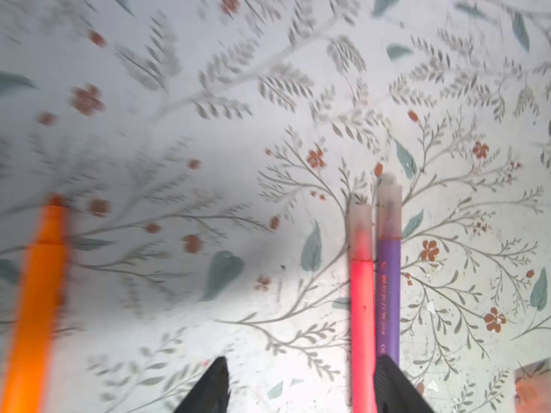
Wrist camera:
Q: Sweeping your gaze down the frame from its upper edge, which would you notice first, the orange pen near (x=23, y=389) or the translucent pen cap near (x=389, y=188)?
A: the translucent pen cap
Q: If the orange pen near (x=23, y=389) tows the translucent pen cap near (x=389, y=188) behind it, which way is the pair heading in the image, left or right?
A: left
Q: To widen the gap between the orange pen near (x=23, y=389) and the translucent pen cap near (x=389, y=188) by moving only the orange pen near (x=23, y=389), should it be shoved right or left in the image?
A: left
